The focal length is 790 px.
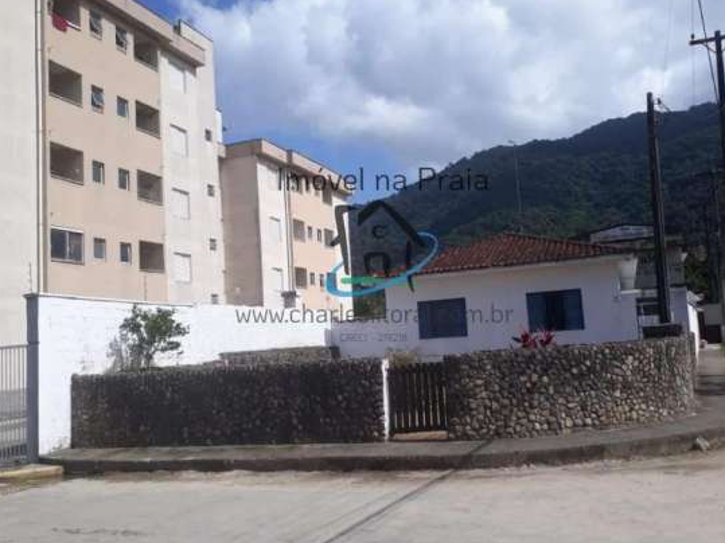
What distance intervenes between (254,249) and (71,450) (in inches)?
1252

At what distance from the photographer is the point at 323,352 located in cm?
2674

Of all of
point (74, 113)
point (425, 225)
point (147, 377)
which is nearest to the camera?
point (147, 377)

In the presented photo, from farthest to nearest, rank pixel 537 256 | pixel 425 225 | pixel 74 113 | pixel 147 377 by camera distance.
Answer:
pixel 425 225
pixel 74 113
pixel 537 256
pixel 147 377

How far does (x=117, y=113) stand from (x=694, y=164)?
3818cm

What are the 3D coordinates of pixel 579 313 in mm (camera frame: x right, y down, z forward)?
(6397, 1251, 23134)

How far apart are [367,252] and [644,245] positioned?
11218 millimetres

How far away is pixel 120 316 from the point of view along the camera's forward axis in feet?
49.5

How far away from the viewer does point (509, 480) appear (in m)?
9.75

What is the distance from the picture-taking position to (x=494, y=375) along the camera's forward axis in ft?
38.2

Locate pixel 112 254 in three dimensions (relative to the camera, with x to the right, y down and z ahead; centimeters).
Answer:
(-992, -67, 3160)

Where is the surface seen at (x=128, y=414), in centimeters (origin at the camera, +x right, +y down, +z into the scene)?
(-399, 244, 1359)

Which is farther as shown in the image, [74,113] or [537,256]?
[74,113]

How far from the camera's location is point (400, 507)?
858 cm

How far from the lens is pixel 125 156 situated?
3323 cm

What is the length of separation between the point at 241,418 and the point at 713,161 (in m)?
45.1

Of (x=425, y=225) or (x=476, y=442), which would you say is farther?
(x=425, y=225)

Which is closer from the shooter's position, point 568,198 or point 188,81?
point 188,81

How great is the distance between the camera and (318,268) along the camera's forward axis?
171ft

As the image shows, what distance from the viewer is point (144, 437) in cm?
1350

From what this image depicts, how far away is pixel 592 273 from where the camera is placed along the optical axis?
23.0 meters

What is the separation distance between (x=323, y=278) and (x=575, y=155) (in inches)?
1167

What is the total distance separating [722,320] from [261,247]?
2716 centimetres
